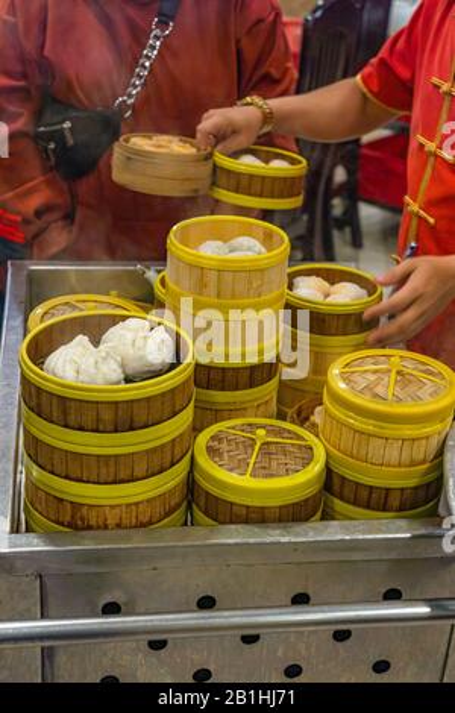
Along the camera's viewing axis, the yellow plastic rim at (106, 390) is 4 feet out.
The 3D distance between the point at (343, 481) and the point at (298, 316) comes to 1 foot.
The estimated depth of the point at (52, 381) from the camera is 4 feet.
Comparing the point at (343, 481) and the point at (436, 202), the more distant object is the point at (436, 202).
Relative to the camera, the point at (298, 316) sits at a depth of 6 feet.
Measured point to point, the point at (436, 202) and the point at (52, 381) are 2 feet apart.
